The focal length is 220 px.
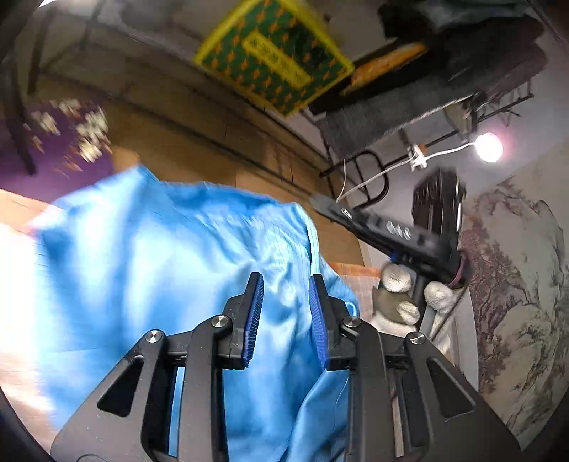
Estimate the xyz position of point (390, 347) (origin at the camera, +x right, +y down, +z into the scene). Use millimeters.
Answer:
(41, 48, 69)

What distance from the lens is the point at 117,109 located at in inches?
16.46

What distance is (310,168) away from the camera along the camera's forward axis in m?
1.208

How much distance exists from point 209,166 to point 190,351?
2.162ft

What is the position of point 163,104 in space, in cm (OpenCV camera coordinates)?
(-39.2, -38.8, 55.0)

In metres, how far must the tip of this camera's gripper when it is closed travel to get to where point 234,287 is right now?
0.049

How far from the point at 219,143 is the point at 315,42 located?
447 millimetres

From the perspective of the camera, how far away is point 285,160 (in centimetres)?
101.9

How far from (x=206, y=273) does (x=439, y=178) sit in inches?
8.82

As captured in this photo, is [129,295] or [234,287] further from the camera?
[234,287]

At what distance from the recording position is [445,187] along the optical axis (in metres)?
0.170

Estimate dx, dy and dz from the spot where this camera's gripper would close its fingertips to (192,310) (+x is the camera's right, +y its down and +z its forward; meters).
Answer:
(-0.063, 0.023, 0.003)

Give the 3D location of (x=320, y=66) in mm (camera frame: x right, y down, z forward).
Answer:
(89, -401, 447)

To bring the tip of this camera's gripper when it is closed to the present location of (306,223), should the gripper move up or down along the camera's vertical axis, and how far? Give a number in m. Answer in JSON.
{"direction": "up", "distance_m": 0.037}

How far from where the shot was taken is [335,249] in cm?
110.7

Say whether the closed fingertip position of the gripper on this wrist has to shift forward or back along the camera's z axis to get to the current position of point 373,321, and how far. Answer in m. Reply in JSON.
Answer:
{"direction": "forward", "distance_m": 0.067}

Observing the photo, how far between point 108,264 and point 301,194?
0.957 m

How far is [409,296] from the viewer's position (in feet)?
0.609

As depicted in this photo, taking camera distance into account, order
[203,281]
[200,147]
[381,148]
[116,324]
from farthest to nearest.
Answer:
[381,148] → [200,147] → [203,281] → [116,324]

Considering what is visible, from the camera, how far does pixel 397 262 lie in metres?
0.204

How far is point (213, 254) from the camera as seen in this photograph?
0.552 ft

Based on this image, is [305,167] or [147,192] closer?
[147,192]

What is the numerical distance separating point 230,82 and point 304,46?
0.661 ft

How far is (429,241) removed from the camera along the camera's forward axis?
15.2 cm

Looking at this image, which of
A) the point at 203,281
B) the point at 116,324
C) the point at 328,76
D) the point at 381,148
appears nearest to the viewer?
the point at 116,324

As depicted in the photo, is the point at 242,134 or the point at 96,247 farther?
the point at 242,134

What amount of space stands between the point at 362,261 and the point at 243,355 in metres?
1.391
